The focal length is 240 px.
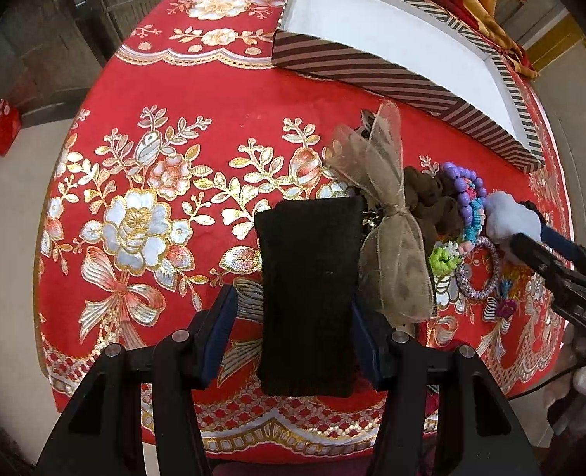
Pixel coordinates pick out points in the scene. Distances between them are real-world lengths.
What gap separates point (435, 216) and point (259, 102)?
0.137 metres

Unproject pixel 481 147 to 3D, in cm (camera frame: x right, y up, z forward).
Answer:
(19.5, 9.2, 17.5)

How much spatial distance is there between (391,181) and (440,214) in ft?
0.163

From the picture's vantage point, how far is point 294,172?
14.0cm

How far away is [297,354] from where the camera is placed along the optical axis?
11.0 cm

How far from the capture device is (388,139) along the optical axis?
0.376 ft

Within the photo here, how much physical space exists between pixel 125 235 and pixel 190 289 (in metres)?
0.054

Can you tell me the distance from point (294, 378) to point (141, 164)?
6.13 inches

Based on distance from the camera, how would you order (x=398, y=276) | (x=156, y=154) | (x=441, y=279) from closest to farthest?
(x=398, y=276) < (x=156, y=154) < (x=441, y=279)

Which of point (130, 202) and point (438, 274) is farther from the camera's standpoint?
point (438, 274)

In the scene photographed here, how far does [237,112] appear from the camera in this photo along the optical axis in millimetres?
139

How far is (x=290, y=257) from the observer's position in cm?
11.4

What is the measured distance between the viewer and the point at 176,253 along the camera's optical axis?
12.4 centimetres

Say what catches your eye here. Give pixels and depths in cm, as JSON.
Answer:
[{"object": "beige gauze bow", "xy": [392, 229], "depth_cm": 10.9}, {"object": "red tablecloth", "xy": [156, 89], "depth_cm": 13.1}, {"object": "brown scrunchie", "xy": [428, 198], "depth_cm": 13.0}]

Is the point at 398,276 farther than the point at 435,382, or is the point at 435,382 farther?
the point at 398,276

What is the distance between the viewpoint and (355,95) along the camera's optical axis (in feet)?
0.506

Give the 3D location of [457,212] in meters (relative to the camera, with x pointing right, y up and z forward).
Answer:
(0.108, 0.016, 0.130)

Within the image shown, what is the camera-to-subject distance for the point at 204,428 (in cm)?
11.2
